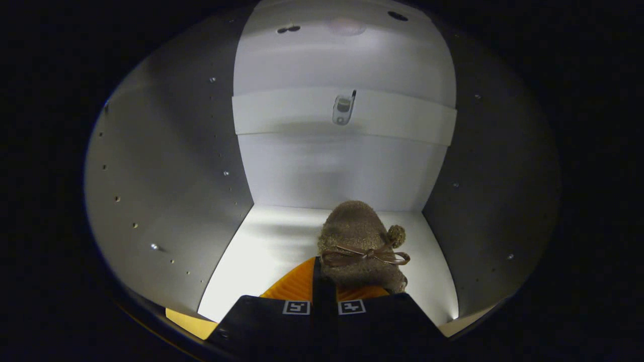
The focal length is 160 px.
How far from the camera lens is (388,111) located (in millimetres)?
187

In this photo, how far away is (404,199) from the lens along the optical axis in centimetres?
27.3

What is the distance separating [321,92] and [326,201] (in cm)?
19.9

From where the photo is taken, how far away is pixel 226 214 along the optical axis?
0.708 ft

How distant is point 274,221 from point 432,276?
0.269 meters

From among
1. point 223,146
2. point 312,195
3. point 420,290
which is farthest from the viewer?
point 312,195

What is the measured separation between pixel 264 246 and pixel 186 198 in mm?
135

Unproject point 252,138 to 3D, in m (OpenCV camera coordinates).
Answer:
(-0.110, -0.085, 0.223)

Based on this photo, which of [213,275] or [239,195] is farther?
[239,195]

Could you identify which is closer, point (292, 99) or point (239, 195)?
point (292, 99)

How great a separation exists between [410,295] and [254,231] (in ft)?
0.829

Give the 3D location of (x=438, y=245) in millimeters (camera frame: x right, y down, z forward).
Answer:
(185, 108, 208)

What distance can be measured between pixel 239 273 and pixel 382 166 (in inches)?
10.63

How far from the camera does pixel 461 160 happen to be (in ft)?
0.568

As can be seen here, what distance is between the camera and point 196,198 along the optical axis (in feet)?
0.492

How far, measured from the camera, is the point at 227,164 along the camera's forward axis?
0.698 feet

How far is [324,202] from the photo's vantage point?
28.9 centimetres

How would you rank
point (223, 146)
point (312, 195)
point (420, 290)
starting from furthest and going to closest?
point (312, 195) → point (223, 146) → point (420, 290)

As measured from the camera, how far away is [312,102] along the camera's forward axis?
0.619 ft

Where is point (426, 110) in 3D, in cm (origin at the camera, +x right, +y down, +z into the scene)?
(14.1, -12.4, 17.5)

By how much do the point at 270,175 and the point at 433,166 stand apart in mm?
271

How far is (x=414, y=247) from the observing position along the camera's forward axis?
212mm

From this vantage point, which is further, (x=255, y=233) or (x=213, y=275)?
(x=255, y=233)
